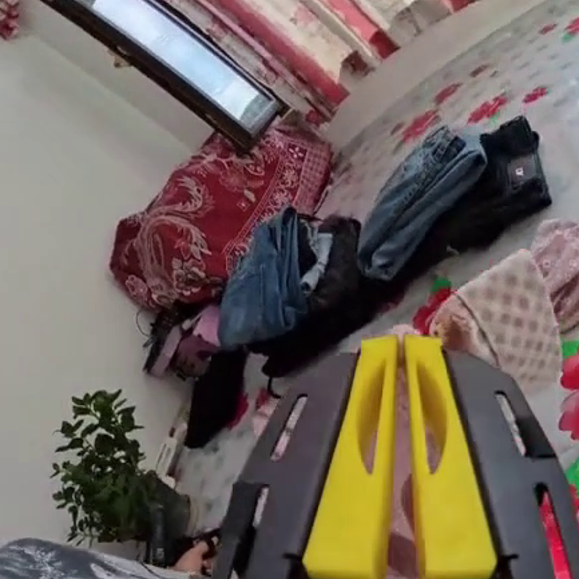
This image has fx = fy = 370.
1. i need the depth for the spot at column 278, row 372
That's 0.94 metres.
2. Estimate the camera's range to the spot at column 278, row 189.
I'd estimate 1.68 metres.
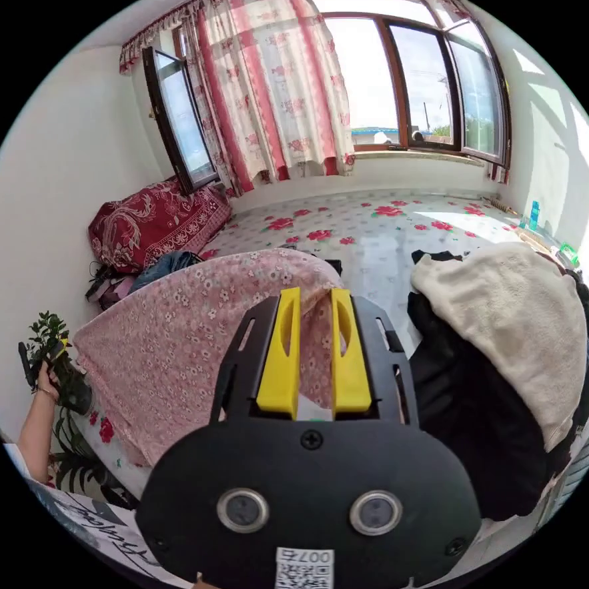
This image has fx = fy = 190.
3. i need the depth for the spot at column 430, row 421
That's 0.27 metres.
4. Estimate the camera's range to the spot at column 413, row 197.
I'd estimate 1.24 metres.
